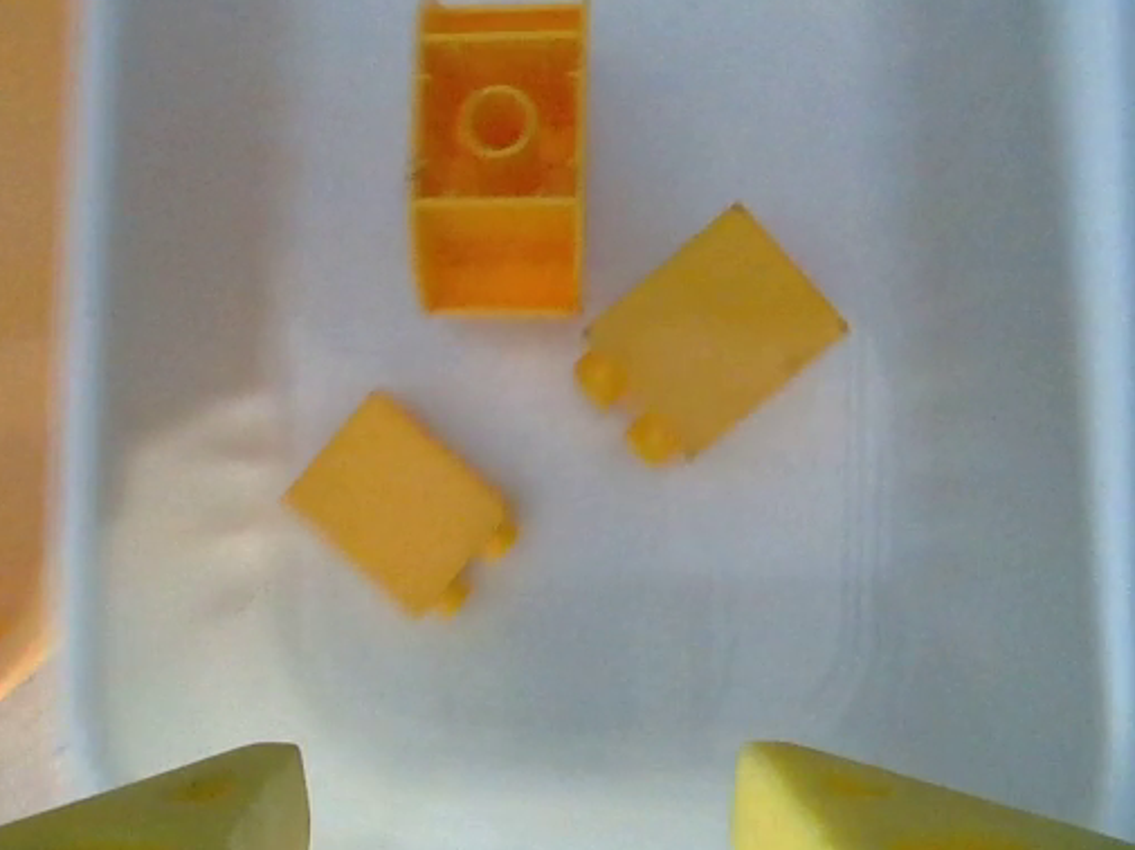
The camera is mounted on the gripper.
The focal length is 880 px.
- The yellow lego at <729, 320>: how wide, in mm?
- 40 mm
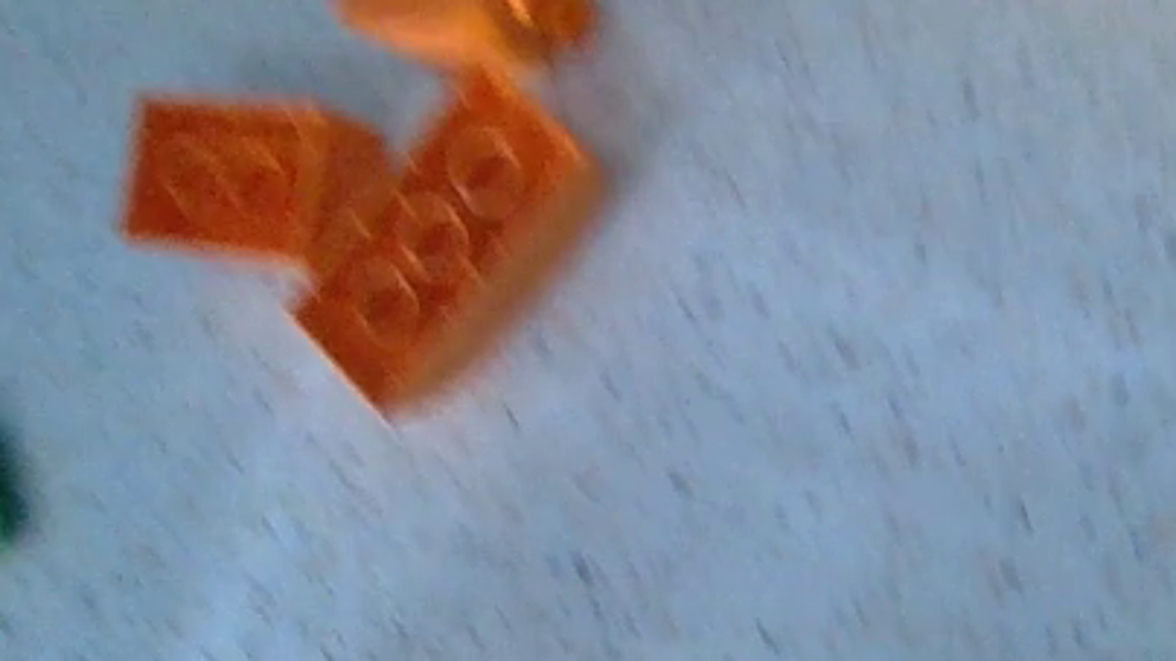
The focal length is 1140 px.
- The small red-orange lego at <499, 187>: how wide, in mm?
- 32 mm
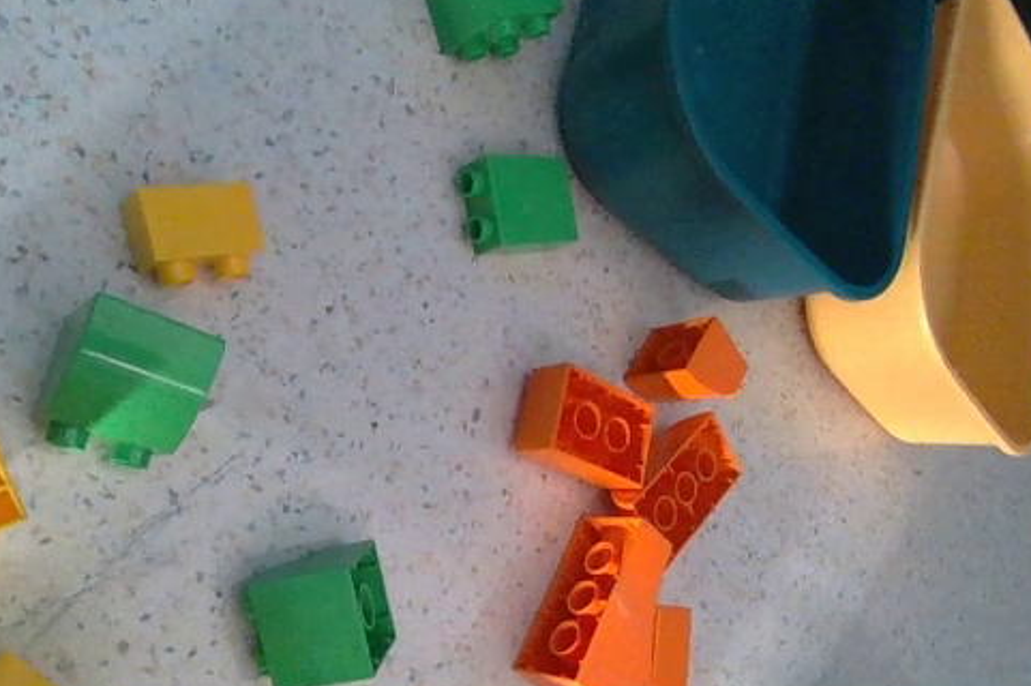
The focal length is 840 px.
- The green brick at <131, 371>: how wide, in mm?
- 35 mm
